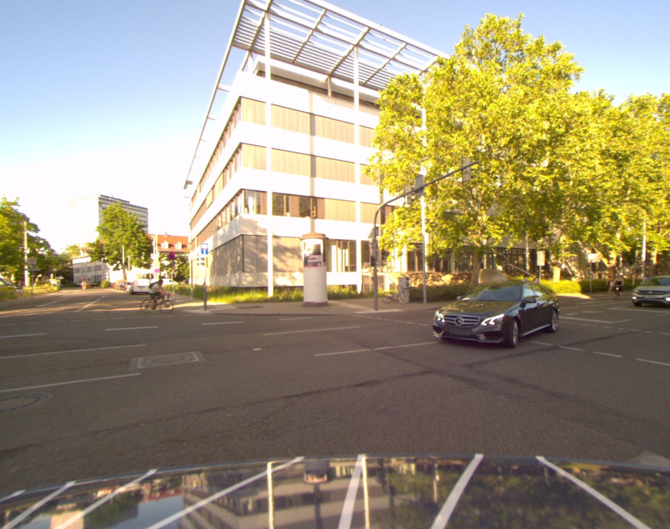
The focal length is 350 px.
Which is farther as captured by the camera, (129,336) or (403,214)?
(403,214)

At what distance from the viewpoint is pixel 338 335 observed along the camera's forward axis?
405 inches

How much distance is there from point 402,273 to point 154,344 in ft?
95.2

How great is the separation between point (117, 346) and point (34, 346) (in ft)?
7.23

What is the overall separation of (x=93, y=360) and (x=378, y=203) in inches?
1169

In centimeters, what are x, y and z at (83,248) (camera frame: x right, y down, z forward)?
(-5532, -334, 8198)

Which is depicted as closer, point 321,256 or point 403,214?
point 321,256

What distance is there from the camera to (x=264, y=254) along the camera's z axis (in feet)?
97.5

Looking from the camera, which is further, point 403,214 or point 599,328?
point 403,214

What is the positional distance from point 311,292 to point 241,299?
252 inches

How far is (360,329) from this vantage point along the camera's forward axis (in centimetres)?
1142

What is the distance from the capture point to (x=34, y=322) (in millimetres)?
15719

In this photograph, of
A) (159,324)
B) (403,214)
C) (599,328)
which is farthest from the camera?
(403,214)

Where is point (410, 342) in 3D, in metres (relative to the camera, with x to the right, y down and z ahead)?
(2.02, 2.04, 8.90)

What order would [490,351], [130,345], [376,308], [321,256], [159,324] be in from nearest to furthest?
[490,351]
[130,345]
[159,324]
[376,308]
[321,256]

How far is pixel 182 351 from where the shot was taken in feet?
28.1

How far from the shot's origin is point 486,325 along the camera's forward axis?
299 inches

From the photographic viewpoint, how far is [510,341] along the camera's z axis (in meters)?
7.32

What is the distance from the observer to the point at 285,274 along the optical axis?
30.3 metres

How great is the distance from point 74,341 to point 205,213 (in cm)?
4371

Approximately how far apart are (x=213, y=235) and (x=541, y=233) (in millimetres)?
36476

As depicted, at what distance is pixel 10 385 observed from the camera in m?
6.04

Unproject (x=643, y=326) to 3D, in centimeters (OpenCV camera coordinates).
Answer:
(1059, 213, 1101)
